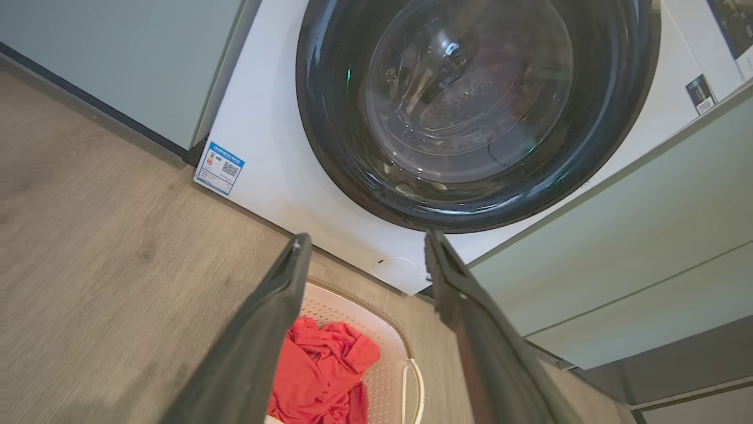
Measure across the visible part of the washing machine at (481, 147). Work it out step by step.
Real span ≈ 77.1 cm
Endpoints: (205, 147), (655, 147)
Span in pixels = 655 - 205 = 450 px
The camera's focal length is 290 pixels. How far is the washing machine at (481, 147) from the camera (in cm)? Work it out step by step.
Distance from the camera = focal length · real span / span in pixels = 290 · 77.1 / 450 = 49.7 cm
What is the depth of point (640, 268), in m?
0.678
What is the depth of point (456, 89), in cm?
43.9
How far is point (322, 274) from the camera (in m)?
0.683
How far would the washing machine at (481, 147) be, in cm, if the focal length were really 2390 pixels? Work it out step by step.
Distance from the camera = focal length · real span / span in pixels = 2390 · 77.1 / 450 = 409.5 cm
